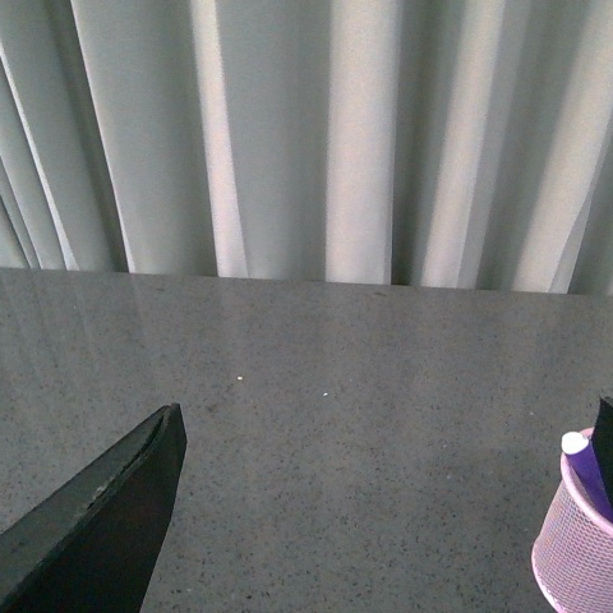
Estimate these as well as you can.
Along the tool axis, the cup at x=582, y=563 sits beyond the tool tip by 98 millimeters.
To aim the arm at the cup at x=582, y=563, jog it 131 millimeters to the right and 195 millimeters down.
